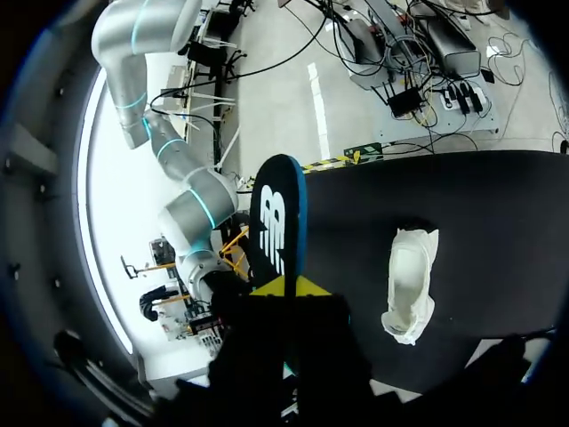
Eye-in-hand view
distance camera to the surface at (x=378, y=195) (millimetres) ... 383
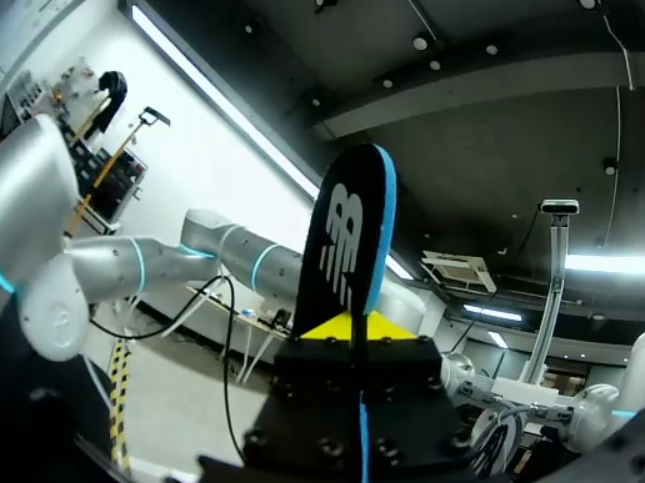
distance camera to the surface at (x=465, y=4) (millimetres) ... 1088
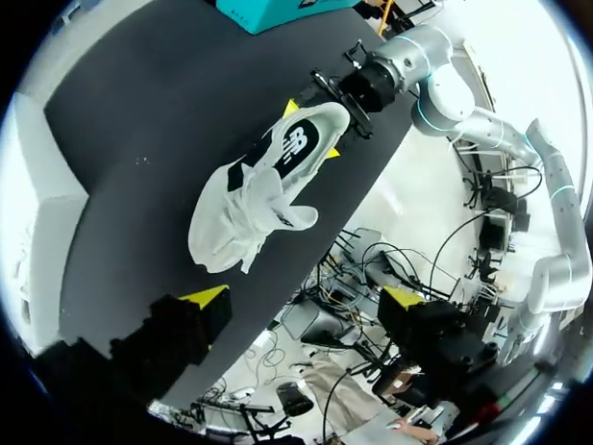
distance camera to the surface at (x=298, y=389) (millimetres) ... 1296
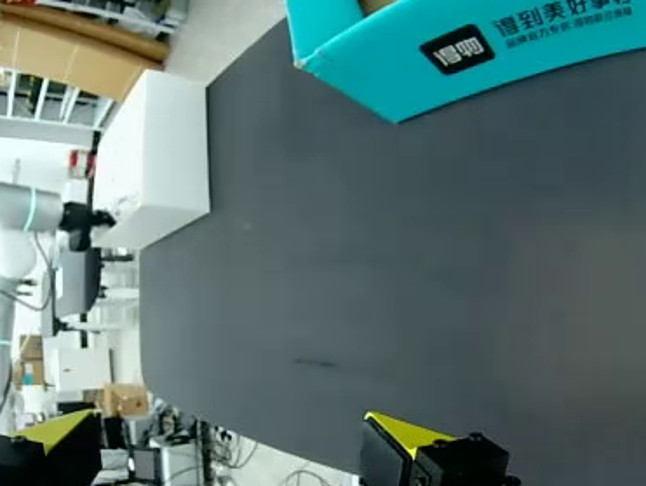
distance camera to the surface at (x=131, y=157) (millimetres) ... 631
